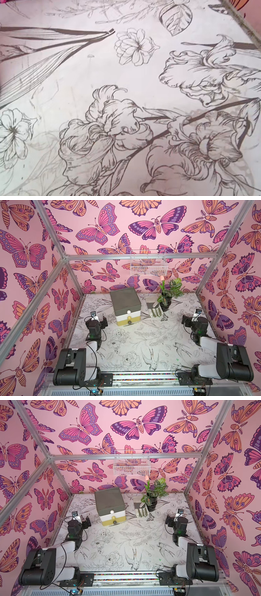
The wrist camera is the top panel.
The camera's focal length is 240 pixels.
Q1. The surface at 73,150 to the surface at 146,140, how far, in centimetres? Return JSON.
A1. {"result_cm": 7.1}

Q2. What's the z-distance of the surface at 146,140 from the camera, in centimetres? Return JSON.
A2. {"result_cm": 23.8}

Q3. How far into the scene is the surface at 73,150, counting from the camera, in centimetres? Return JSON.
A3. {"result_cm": 23.1}

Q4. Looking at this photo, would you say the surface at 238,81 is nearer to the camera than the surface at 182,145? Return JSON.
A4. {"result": false}

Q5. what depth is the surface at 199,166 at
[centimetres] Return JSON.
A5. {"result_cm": 22.5}

